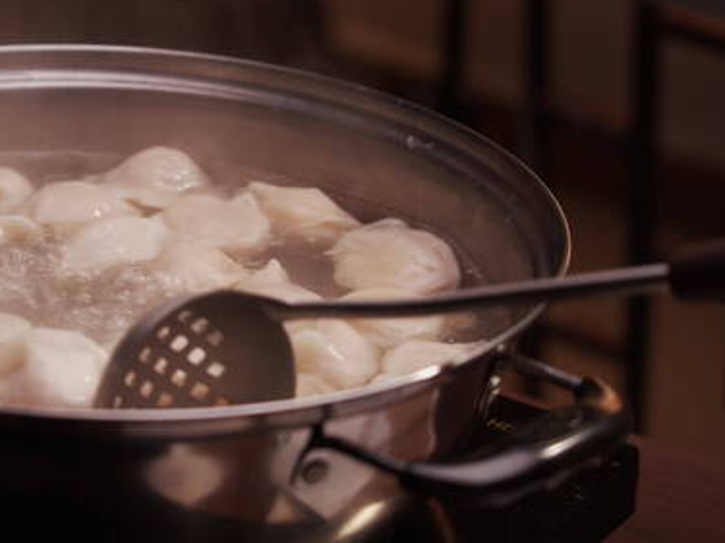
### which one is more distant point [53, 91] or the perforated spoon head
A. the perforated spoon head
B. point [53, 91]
B

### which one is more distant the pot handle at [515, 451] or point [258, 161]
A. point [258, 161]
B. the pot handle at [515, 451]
A

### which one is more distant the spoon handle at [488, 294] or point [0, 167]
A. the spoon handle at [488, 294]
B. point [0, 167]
B

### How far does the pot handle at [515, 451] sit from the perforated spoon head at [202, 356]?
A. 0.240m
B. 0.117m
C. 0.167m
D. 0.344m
B

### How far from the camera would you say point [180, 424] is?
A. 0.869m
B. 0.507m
B

